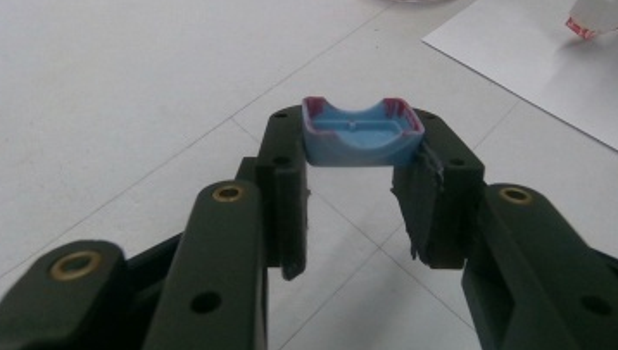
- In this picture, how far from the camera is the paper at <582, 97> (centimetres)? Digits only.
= 16.4
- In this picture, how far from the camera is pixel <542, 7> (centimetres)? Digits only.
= 20.1
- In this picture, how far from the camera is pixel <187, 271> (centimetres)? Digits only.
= 5.7
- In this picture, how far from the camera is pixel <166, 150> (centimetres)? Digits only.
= 17.0
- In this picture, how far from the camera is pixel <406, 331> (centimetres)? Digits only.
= 12.0
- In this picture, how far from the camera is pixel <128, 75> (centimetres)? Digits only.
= 20.0
